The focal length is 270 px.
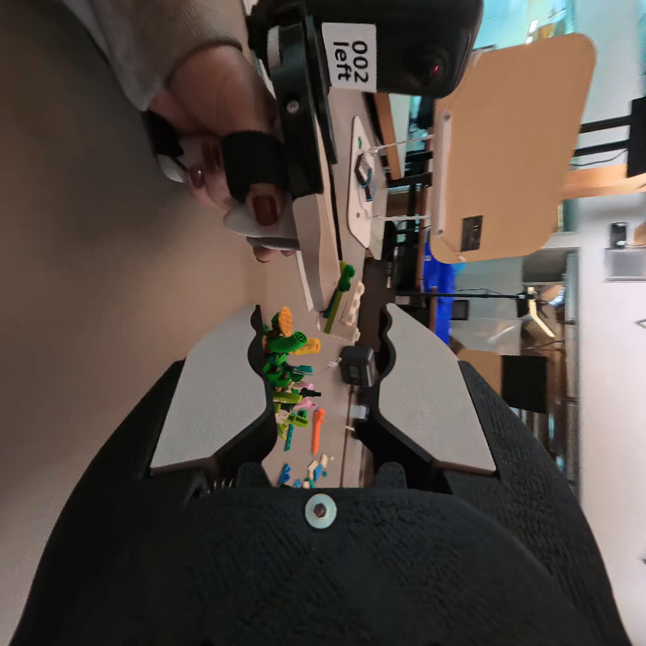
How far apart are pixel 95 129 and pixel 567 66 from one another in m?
0.65

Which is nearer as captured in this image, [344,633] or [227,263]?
[344,633]

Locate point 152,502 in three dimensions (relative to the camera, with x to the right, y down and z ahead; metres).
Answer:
(-0.034, 0.036, 0.055)

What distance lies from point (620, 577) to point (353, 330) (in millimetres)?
4711

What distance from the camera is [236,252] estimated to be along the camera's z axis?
0.25 m

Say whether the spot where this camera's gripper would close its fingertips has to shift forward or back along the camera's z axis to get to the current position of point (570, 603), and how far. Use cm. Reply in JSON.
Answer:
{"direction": "back", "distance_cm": 10.3}

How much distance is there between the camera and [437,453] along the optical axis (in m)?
0.06

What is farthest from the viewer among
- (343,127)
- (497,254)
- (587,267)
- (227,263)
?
(587,267)

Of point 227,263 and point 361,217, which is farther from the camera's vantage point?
point 361,217

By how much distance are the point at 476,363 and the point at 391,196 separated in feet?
7.01

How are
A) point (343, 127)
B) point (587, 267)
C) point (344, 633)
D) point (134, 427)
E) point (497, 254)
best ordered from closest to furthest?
point (344, 633)
point (134, 427)
point (343, 127)
point (497, 254)
point (587, 267)

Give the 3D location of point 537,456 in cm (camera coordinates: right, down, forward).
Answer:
(5.0, 3.1, 6.3)

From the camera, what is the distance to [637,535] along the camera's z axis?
8.959 feet

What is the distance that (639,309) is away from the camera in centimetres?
299.7

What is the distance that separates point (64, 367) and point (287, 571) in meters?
0.16

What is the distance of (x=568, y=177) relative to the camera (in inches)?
92.87

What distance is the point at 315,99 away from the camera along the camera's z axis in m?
0.14

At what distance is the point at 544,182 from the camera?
505 millimetres

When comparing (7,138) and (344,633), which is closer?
(344,633)

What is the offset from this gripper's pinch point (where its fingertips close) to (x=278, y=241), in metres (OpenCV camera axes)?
(-0.025, -0.039, 0.011)

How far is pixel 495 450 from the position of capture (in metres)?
0.06

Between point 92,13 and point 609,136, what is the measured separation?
195.36 inches

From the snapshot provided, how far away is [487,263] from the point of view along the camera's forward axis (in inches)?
147.63

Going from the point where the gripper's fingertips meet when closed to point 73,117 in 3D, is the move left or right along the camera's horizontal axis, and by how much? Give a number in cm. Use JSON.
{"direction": "left", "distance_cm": 12.5}

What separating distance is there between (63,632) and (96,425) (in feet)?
0.49

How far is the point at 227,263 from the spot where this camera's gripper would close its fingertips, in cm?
13.6

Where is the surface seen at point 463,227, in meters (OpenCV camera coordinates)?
(0.290, -0.196, 0.558)
